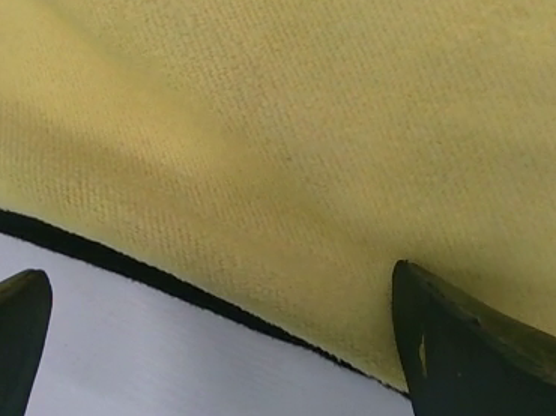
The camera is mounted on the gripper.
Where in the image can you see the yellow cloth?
(283, 36)
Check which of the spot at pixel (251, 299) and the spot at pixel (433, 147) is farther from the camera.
the spot at pixel (251, 299)
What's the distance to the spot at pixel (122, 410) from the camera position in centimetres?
19.4cm
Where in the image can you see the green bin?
not in the image
